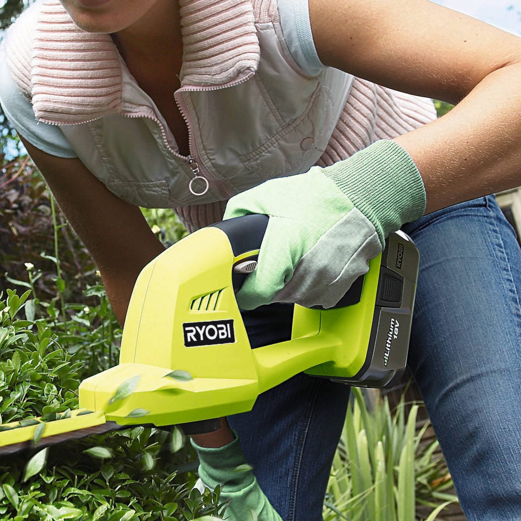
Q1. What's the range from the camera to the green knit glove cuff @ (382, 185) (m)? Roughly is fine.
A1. around 0.95 meters

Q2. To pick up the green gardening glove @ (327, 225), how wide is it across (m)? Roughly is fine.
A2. around 0.12 meters

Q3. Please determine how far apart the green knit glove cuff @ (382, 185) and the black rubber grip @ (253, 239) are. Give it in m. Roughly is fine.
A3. around 0.14 meters

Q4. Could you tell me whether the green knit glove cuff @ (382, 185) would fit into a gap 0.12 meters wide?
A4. yep

